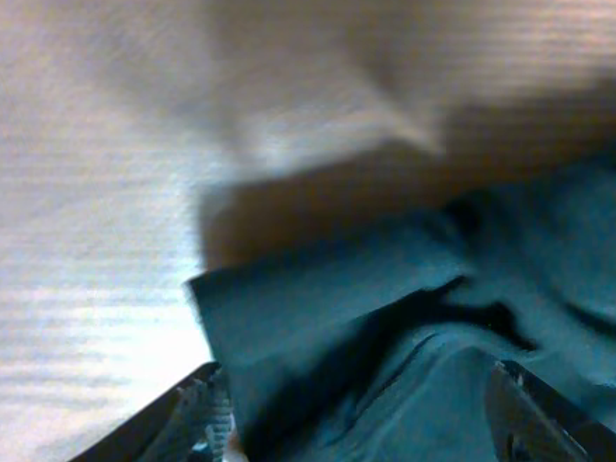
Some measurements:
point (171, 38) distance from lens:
5.6 in.
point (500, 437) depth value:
3.3 in.
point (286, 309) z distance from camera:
5.1 in.
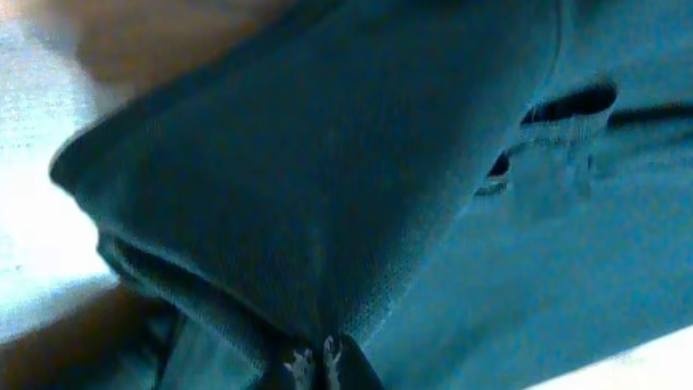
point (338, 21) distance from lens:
7.5 in.
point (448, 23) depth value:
7.9 in.
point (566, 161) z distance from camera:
10.1 in.
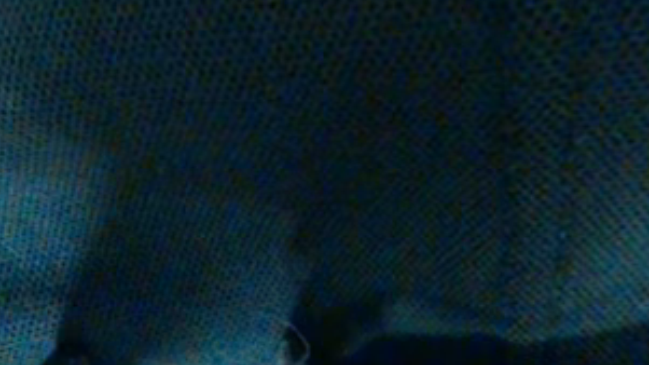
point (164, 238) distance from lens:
3.4 in.
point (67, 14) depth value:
2.8 in.
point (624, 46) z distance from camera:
2.9 in.
